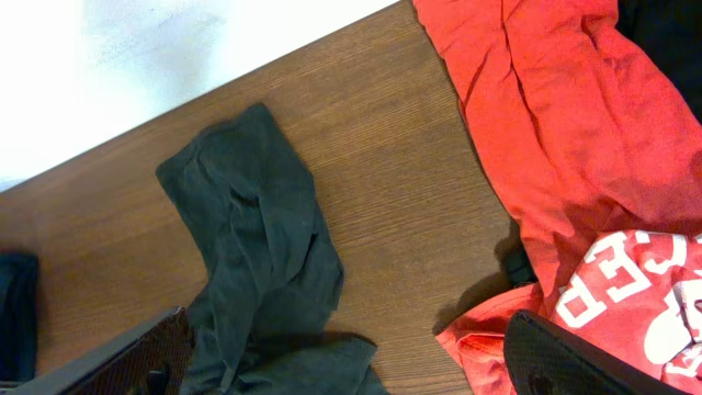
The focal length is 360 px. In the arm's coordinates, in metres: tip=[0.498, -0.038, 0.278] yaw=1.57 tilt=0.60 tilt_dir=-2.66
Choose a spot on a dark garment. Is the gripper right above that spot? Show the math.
Dark garment: pixel (659, 23)
Going straight down, the gripper lands at: (433, 255)
Error right in the image ≈ 0.193 m
Error up in the image ≈ 0.200 m
Image right, in the arm's axes = (cos(yaw), sin(yaw)) = (cos(1.57), sin(1.57)) = (0.001, 1.000)
Image up, in the arm's axes = (-sin(yaw), cos(yaw)) = (-1.000, 0.001)
Move = error right * image right + error up * image up = 0.193 * (0.001, 1.000) + 0.200 * (-1.000, 0.001) = (-0.200, 0.193) m
Goal = tip + move = (0.498, -0.038) + (-0.200, 0.193) = (0.298, 0.155) m
Distance to move = sqrt((-0.200)^2 + 0.193^2) = 0.278 m
Lined up (within 0.02 m)? 0.278 >= 0.02, so no
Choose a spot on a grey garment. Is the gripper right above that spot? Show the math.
Grey garment: pixel (237, 184)
Going straight down, the gripper lands at: (433, 255)
Error right in the image ≈ -0.217 m
Error up in the image ≈ 0.078 m
Image right, in the arm's axes = (cos(yaw), sin(yaw)) = (cos(1.57), sin(1.57)) = (0.001, 1.000)
Image up, in the arm's axes = (-sin(yaw), cos(yaw)) = (-1.000, 0.001)
Move = error right * image right + error up * image up = -0.217 * (0.001, 1.000) + 0.078 * (-1.000, 0.001) = (-0.078, -0.217) m
Goal = tip + move = (0.498, -0.038) + (-0.078, -0.217) = (0.420, -0.255) m
Distance to move = sqrt((-0.078)^2 + (-0.217)^2) = 0.231 m
Lined up (within 0.02 m)? 0.231 >= 0.02, so no
